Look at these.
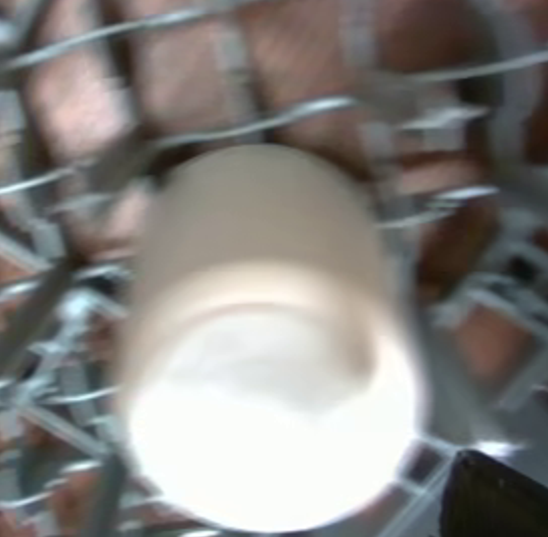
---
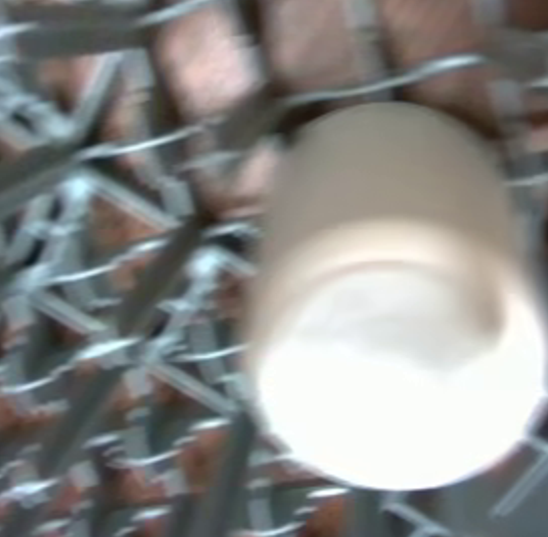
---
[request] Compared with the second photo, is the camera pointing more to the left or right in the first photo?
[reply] right
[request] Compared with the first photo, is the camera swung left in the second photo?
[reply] yes
